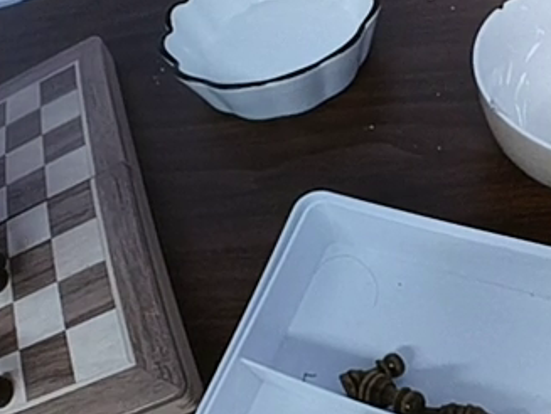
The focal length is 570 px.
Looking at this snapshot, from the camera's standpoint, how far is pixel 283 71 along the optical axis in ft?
1.174

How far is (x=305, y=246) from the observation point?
10.36 inches

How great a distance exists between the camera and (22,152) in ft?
1.165

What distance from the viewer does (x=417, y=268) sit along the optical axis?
0.266 m

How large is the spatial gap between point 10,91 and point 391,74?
11.07 inches

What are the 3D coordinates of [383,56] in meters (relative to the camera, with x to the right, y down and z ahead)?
(0.069, -0.096, 0.352)

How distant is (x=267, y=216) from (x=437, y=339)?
0.376 feet

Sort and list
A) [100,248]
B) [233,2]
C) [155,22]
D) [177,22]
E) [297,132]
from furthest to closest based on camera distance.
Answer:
[155,22] > [233,2] > [177,22] > [297,132] > [100,248]

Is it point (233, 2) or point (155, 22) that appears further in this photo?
point (155, 22)

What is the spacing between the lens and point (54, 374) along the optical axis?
26.2cm

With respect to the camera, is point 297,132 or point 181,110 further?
point 181,110

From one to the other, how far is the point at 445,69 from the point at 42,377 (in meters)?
0.288

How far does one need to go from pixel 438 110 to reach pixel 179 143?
0.161 meters

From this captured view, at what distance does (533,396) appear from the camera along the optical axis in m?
0.220

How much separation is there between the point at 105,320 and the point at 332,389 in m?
0.114

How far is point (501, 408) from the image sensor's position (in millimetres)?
222

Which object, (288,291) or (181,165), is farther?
(181,165)

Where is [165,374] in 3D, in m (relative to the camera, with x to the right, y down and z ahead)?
(-0.050, 0.076, 0.249)

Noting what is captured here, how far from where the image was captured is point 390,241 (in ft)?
0.856

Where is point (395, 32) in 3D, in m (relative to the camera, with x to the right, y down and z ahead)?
(0.079, -0.115, 0.361)

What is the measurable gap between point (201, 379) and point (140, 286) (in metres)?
0.054

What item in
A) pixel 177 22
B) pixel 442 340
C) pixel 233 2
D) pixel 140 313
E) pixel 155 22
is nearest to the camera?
pixel 442 340

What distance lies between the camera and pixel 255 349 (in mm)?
241
